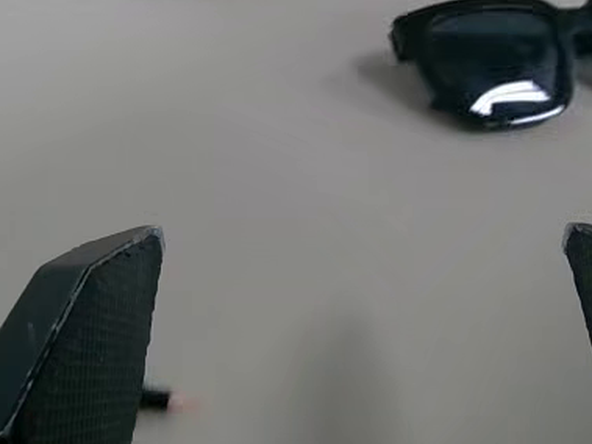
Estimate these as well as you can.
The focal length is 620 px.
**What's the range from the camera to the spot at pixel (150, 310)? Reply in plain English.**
Approximately 3.8 inches.

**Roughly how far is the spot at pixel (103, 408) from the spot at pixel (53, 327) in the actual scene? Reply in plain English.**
0.6 inches or so.

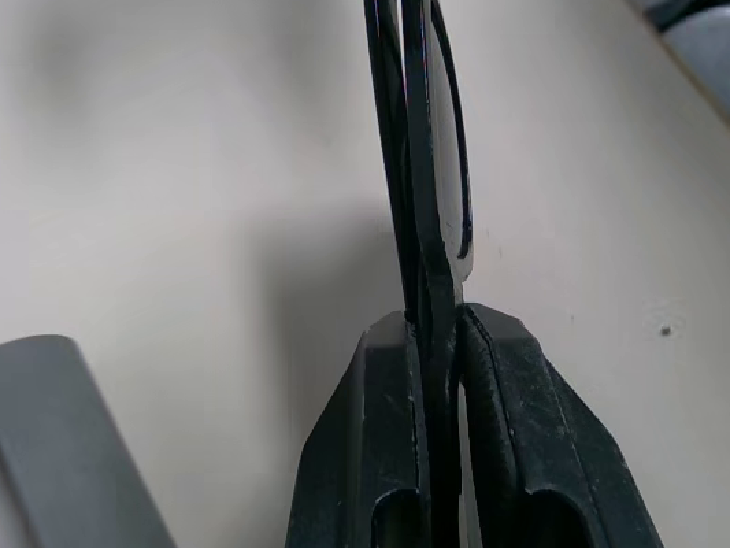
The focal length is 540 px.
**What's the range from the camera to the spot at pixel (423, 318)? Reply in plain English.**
Approximately 3.3 inches.

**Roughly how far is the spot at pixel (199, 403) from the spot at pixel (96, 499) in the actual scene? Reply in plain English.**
1.3 inches or so.

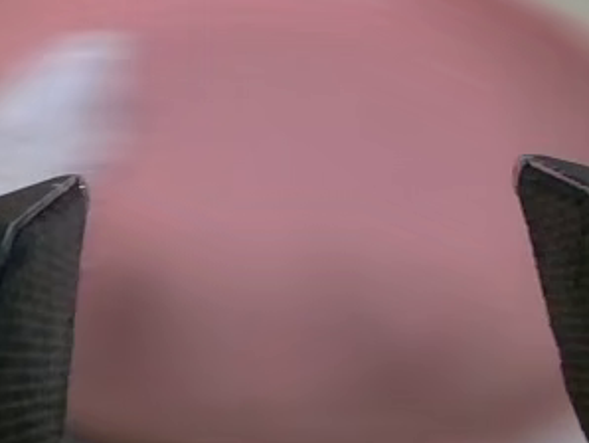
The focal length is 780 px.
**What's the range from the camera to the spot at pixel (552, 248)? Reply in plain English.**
Approximately 3.8 inches.

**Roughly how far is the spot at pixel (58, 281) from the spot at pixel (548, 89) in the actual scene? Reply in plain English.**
7.4 inches or so.

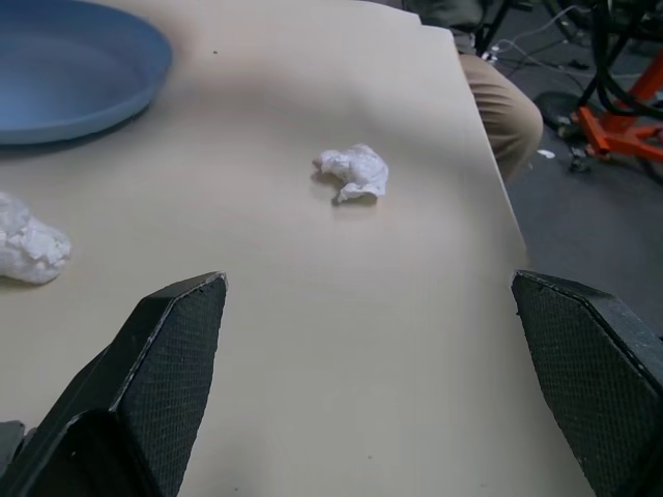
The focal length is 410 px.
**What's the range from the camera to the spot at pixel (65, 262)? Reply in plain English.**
Approximately 8.5 inches.

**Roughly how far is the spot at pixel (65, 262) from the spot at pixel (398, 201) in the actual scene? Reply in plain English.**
8.1 inches or so.

